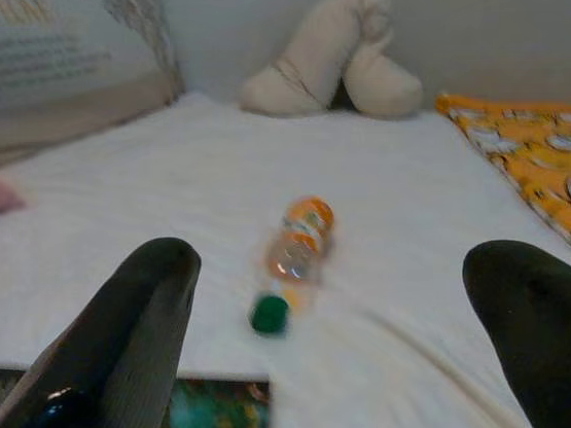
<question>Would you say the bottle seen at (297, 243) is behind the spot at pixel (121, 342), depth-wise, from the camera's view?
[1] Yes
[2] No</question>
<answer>1</answer>
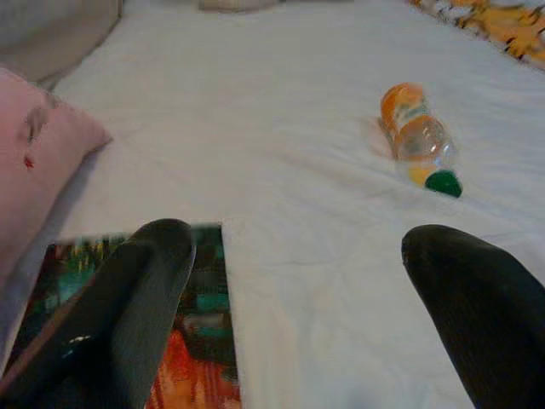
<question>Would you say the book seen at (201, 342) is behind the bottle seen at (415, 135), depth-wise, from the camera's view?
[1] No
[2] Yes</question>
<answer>1</answer>
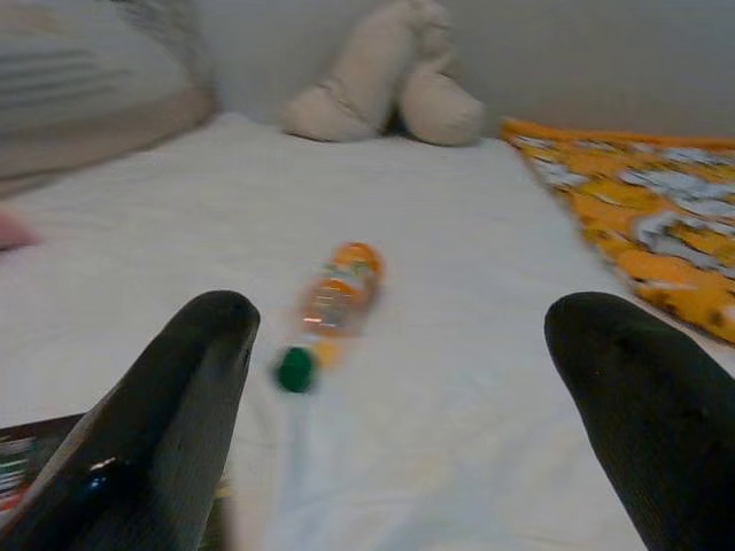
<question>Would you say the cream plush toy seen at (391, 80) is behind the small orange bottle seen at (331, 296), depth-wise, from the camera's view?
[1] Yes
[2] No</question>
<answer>1</answer>
